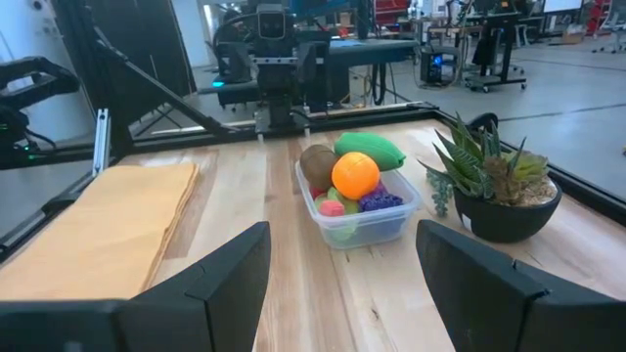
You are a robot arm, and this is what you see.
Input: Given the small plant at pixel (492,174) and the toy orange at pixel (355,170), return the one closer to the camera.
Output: small plant
